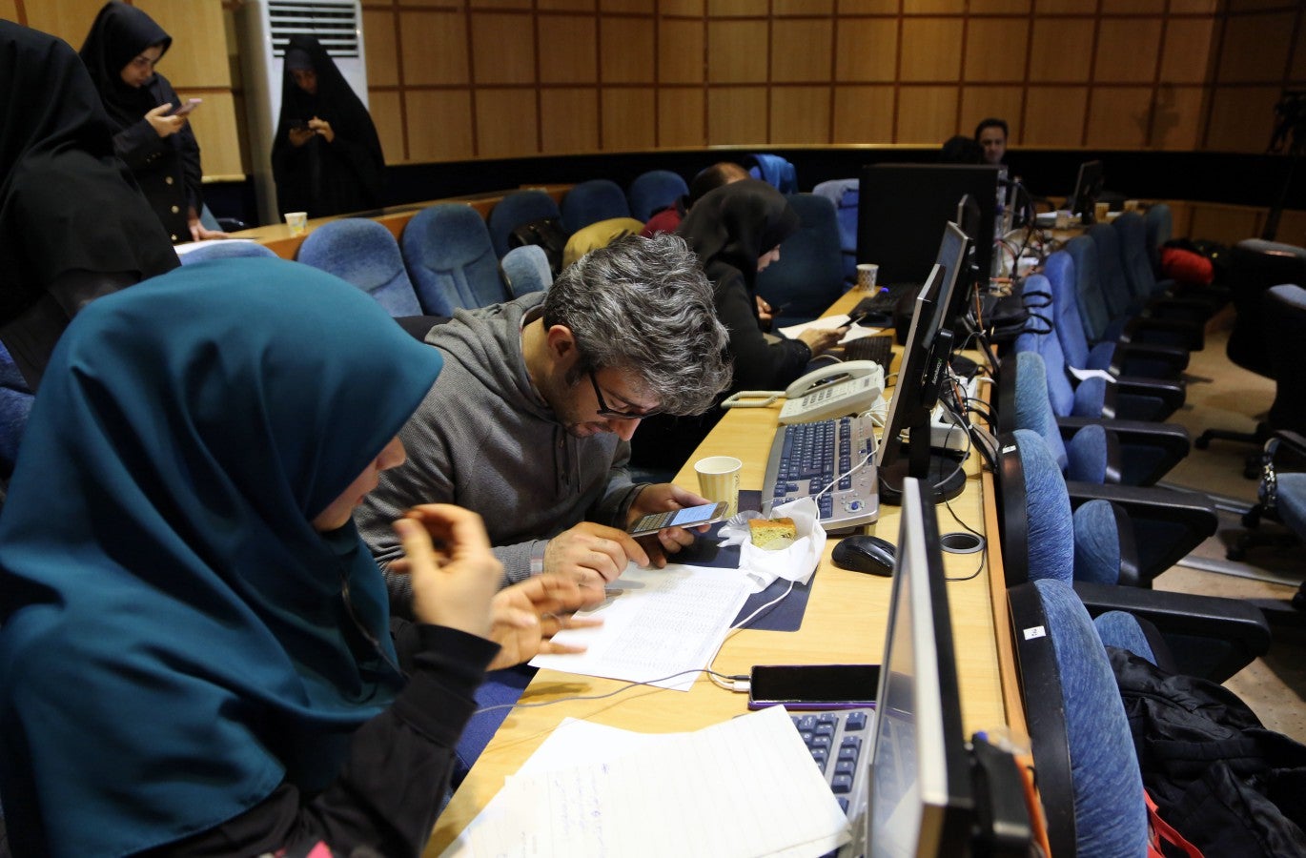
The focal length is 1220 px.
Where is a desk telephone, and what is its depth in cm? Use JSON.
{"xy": [822, 394], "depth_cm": 219.5}
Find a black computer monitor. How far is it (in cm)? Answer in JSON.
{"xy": [920, 706], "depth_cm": 83.1}
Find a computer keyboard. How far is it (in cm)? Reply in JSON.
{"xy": [822, 466], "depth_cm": 185.2}
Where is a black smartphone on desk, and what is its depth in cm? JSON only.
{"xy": [814, 685], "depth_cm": 133.3}
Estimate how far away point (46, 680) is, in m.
0.98
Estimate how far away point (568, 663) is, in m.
1.43
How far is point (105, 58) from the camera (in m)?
2.99
